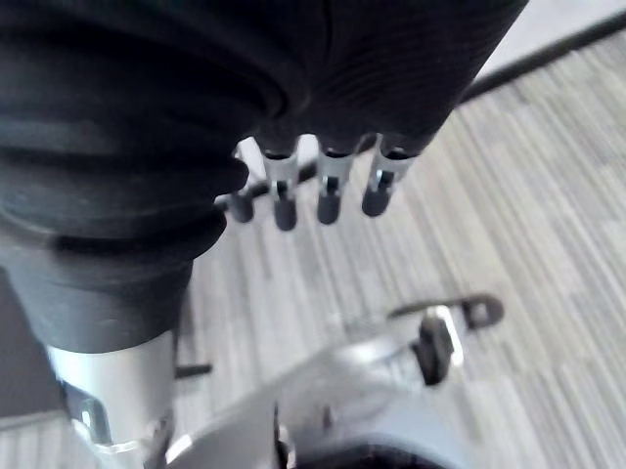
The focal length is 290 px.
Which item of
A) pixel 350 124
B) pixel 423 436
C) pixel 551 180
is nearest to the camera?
pixel 350 124

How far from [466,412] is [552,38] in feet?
2.49

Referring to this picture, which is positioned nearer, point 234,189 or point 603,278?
point 234,189

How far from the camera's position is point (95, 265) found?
5.3cm

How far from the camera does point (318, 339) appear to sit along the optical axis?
0.67 meters

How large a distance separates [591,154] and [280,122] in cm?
76.2

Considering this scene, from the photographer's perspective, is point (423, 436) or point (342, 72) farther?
point (423, 436)

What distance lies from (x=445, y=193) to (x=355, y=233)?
0.702 feet

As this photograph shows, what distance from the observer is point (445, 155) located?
0.68 metres

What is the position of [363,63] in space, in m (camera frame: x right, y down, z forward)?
(0.012, -0.038, 0.061)

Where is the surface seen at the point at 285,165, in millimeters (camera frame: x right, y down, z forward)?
(-9, -35, 129)

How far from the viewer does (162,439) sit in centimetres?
12.8

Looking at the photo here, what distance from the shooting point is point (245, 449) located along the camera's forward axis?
15.5 cm

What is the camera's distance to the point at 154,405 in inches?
4.40

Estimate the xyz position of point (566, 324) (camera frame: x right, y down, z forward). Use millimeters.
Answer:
(452, 134, 511)

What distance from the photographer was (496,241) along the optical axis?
1.937 feet

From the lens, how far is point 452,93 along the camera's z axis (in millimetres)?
78

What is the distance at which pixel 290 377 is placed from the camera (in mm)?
233

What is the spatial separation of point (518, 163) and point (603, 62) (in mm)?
282

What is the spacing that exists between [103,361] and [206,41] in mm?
79

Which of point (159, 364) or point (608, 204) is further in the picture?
point (608, 204)

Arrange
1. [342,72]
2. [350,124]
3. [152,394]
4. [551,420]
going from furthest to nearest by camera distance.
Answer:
[551,420]
[152,394]
[350,124]
[342,72]

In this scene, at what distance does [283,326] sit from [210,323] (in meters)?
0.22
